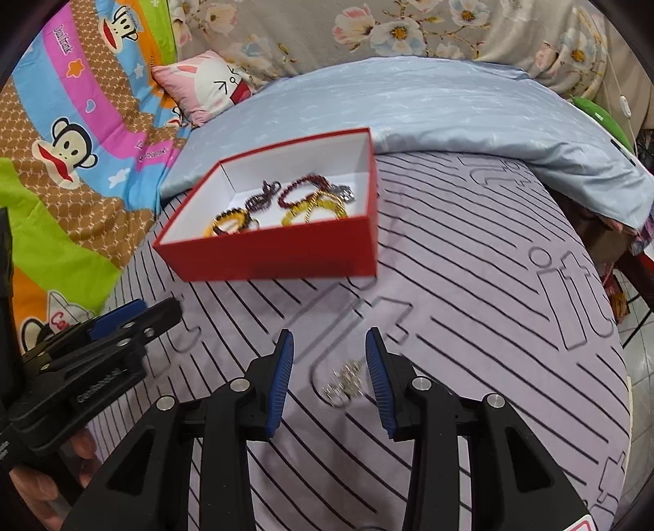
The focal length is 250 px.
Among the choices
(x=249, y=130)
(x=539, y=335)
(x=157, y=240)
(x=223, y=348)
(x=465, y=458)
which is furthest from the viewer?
(x=249, y=130)

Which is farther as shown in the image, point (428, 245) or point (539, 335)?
point (428, 245)

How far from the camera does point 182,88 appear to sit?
62.1cm

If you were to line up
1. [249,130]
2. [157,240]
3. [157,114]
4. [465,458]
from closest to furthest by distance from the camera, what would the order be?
[465,458], [157,240], [249,130], [157,114]

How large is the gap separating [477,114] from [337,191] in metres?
0.328

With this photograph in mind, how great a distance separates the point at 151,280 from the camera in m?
0.297

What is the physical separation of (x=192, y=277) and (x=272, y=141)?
28.0 centimetres

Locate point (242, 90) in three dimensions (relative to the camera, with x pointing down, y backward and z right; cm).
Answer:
(-78.4, -82.1, -36.6)

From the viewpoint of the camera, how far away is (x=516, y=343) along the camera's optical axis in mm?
144

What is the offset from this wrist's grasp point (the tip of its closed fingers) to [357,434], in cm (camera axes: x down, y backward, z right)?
(6.9, -1.4, 1.8)

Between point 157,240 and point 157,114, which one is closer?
point 157,240

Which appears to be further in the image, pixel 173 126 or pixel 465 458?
pixel 173 126

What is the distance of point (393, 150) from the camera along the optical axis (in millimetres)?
329

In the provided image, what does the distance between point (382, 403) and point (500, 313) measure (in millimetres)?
141

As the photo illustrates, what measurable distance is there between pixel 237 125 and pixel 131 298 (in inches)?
19.65

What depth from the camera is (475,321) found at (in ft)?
0.544

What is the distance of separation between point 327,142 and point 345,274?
0.620ft

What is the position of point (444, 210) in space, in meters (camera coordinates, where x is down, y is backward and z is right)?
(-0.067, -0.241, 0.123)

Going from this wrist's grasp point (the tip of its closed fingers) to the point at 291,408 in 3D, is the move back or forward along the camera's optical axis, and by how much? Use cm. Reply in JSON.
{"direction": "forward", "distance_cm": 3.5}

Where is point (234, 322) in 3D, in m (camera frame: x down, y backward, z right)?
(0.044, -0.220, -0.087)

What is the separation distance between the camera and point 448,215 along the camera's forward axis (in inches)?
9.32

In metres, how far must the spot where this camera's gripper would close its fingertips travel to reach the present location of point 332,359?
0.057

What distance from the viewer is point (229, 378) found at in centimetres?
18.7

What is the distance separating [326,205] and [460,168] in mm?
188

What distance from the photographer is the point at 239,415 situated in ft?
0.220

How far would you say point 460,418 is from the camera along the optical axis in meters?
0.064

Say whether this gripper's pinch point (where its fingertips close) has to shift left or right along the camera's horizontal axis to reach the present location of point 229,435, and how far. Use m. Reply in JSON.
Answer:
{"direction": "left", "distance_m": 0.028}
